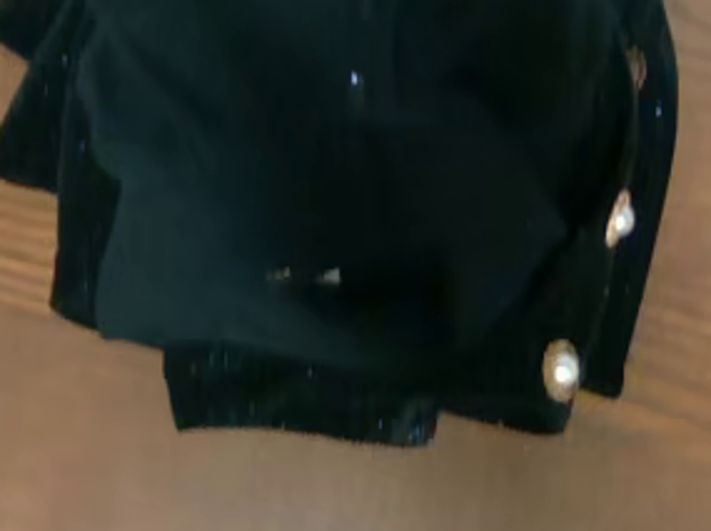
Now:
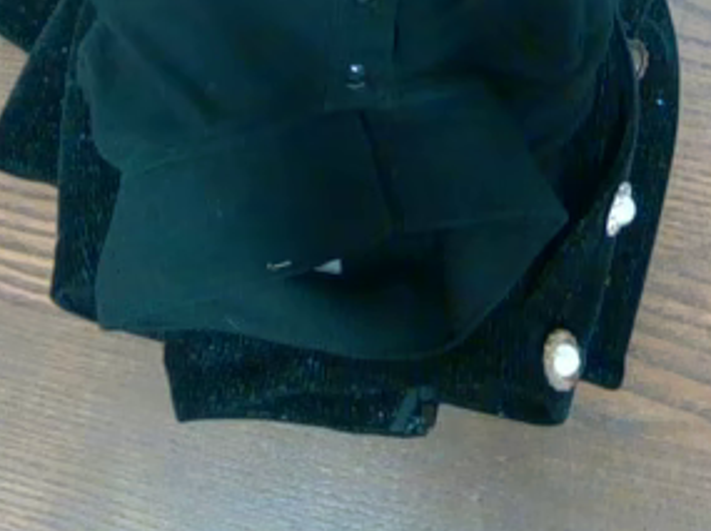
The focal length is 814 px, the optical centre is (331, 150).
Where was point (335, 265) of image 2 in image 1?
[334, 275]
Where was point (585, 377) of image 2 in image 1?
[584, 387]
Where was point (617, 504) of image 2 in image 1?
[616, 516]
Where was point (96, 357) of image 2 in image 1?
[94, 366]
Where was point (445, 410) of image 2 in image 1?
[444, 420]
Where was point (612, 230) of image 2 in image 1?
[611, 241]
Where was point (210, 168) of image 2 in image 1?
[210, 179]
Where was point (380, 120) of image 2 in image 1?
[380, 132]
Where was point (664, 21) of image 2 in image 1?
[663, 32]
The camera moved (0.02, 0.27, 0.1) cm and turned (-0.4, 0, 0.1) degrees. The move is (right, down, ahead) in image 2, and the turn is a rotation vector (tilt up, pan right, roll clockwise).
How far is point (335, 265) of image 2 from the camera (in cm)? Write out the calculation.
Match in image 1: (334, 275)
Lens distortion: small
With the camera's turn undone = (334, 275) rotated by (0.4, 0, -0.1) degrees = (334, 269)
Disparity in y = 269 - 265 = 4 px, too small to triangulate
Depth by eye ~ 32.7 cm
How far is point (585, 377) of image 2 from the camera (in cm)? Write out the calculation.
Match in image 1: (584, 387)
Lens distortion: small
With the camera's turn undone = (584, 387) rotated by (0.4, 0, -0.1) degrees = (584, 380)
Disparity in y = 380 - 377 = 3 px, too small to triangulate
Depth by eye ~ 36.3 cm
